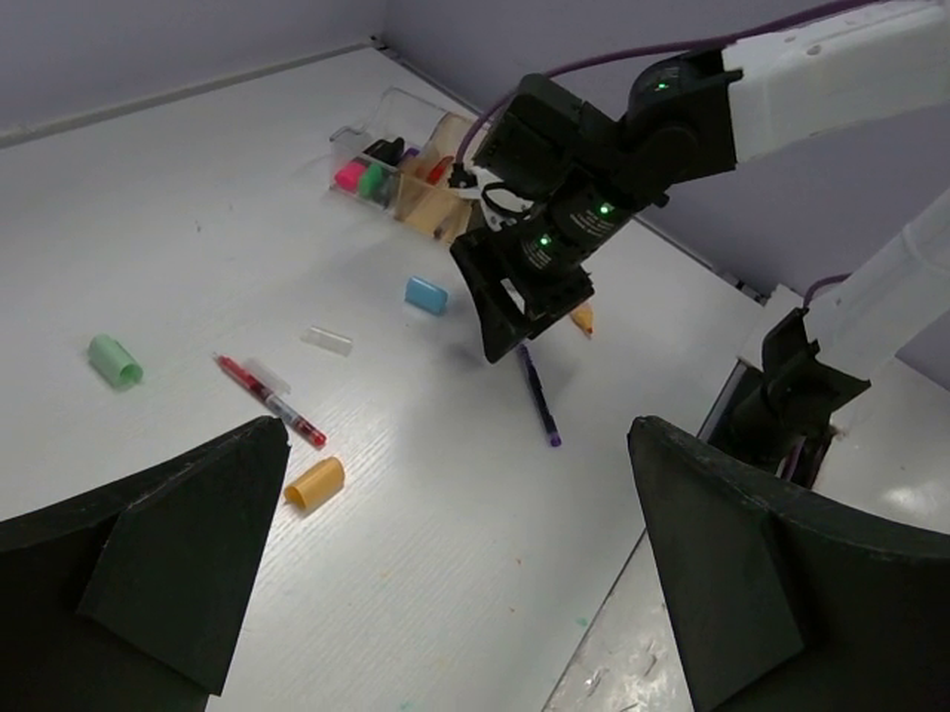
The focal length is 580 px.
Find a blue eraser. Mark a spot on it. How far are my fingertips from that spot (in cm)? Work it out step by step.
Where the fingertips would meet: pixel (456, 427), depth ≈ 14.9 cm
Blue eraser: pixel (423, 295), depth ≈ 57.4 cm
Forward = object depth - fingertip depth = 57.4 - 14.9 = 42.5 cm
Right of the fingertips ≈ -4.9 cm
Down from the fingertips ≈ -8.4 cm
Straight-line distance = √(forward² + right² + down²) = √(42.5² + (-4.9)² + (-8.4)²) = 43.6 cm
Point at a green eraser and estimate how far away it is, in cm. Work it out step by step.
Location: (110, 359)
Opposite edges: (92, 340), (133, 383)
Size in the image = √((133 - 92)² + (383 - 340)²) = 59 px
Actual size ≈ 4.3 cm
Depth = focal length × actual size / size in the image = 580 × 4.3 / 59 = 42.3 cm
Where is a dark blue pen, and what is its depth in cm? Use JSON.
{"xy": [532, 374], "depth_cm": 56.0}
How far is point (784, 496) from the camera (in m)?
0.090
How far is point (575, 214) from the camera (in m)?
0.417
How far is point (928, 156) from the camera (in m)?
0.622
